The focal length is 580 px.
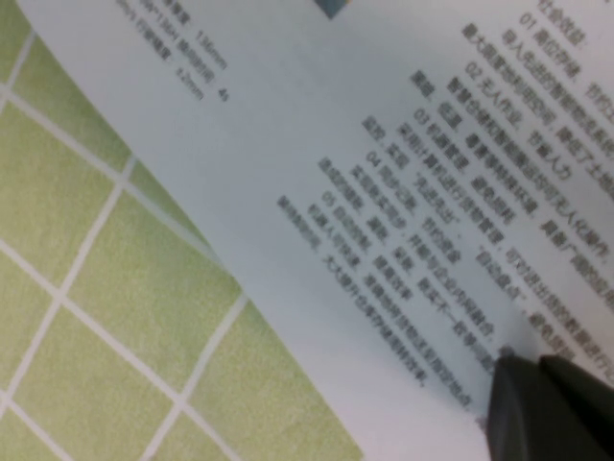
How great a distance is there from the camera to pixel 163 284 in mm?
156

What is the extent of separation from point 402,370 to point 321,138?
0.057 m

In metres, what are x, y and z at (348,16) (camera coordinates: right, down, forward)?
(0.010, -0.051, 0.131)

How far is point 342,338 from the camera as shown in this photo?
0.140 metres

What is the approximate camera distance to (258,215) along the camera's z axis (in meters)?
0.144

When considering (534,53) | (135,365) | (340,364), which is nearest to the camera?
(534,53)

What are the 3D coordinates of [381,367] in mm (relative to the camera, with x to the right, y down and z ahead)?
(18, 29, 137)

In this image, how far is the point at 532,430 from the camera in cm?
8.8

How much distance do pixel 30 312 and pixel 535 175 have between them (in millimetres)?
142

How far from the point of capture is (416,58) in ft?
0.417

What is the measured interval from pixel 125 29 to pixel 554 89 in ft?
0.344

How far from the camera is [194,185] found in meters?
0.149

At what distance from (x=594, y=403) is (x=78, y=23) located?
149 mm

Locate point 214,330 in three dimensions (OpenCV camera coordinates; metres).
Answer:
(-0.024, 0.023, 0.152)

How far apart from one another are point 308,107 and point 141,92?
0.046 metres

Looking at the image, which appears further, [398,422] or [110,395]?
[110,395]

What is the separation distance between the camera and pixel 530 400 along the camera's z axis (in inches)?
3.77

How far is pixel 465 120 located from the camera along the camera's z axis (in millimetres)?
125

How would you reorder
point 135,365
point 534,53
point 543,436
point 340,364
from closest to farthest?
point 543,436 → point 534,53 → point 340,364 → point 135,365

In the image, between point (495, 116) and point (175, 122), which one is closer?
point (495, 116)

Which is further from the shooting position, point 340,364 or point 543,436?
point 340,364

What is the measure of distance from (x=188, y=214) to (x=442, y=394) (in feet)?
0.250

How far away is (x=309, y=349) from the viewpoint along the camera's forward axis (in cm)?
14.3
